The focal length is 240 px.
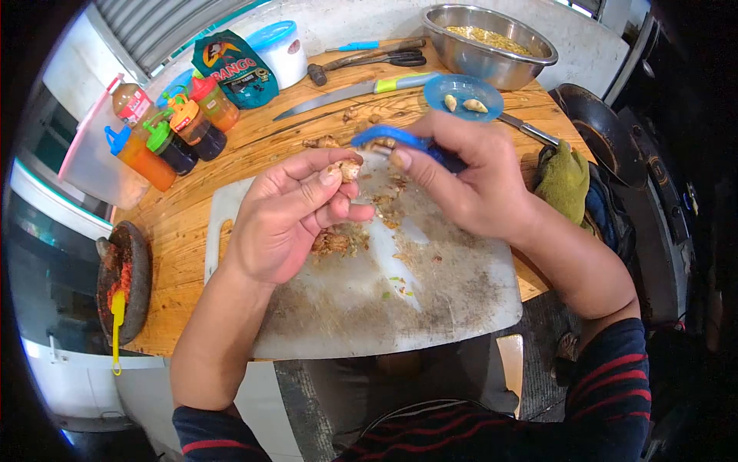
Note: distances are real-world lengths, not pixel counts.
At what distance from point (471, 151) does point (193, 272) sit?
377 mm

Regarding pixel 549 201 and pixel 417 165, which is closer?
pixel 417 165

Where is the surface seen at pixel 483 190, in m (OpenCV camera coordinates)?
(0.075, -0.031, 0.143)

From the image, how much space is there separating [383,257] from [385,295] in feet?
0.133

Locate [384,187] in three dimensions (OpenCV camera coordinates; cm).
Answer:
(1.6, -5.8, 27.9)

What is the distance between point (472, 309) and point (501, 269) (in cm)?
5.6

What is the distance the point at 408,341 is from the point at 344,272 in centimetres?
10.0

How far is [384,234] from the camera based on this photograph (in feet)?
0.858

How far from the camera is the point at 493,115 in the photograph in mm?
293

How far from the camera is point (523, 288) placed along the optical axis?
0.233m

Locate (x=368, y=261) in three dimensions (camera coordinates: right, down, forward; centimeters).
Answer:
(-0.3, 2.7, 25.4)

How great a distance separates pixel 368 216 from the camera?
18.3 centimetres

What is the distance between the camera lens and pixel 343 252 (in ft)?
0.844

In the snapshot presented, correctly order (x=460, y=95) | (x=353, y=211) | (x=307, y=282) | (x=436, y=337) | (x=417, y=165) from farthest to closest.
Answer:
1. (x=460, y=95)
2. (x=307, y=282)
3. (x=436, y=337)
4. (x=353, y=211)
5. (x=417, y=165)

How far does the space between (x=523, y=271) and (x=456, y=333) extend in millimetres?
112

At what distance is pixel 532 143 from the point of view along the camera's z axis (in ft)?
0.949

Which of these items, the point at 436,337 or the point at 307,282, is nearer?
the point at 436,337

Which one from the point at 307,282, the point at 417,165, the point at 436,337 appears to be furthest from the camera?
the point at 307,282

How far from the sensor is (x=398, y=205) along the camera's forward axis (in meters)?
0.269

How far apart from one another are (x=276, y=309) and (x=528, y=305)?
1.179 metres

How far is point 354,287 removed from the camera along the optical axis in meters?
0.246

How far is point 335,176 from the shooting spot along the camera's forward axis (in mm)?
160
